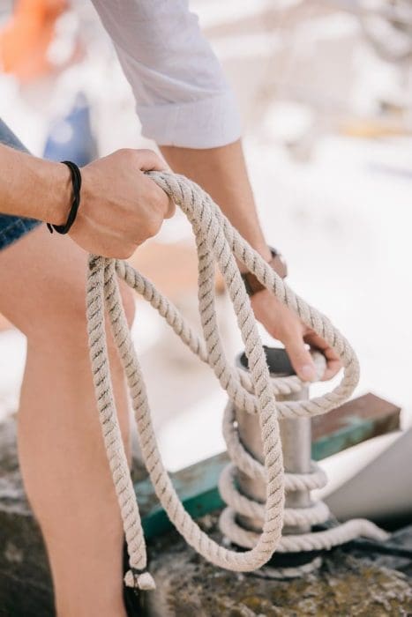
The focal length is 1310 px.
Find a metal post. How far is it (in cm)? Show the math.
Position in the image: (289, 443)
Edge pixels: (277, 350), (284, 531)
Span in pixels = √((284 − 277)² + (531 − 350)²) = 181 px
Real span ≈ 22.2 cm
Distance = focal length × real span / span in pixels = 1310 × 22.2 / 181 = 160.7 cm
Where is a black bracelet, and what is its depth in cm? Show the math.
Position in the image: (75, 200)
Edge pixels: (63, 233), (77, 166)
Span in pixels = √((77 − 63)² + (233 − 166)²) = 68 px
Real span ≈ 6.8 cm
Distance = focal length × real span / span in pixels = 1310 × 6.8 / 68 = 131.0 cm
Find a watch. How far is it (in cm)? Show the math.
Position in the image: (273, 264)
Edge pixels: (246, 289), (282, 258)
Span in pixels = √((282 − 246)² + (289 − 258)²) = 48 px
Real span ≈ 6.0 cm
Distance = focal length × real span / span in pixels = 1310 × 6.0 / 48 = 163.8 cm
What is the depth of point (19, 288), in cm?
143.6
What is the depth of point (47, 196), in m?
1.301
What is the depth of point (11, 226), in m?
1.435
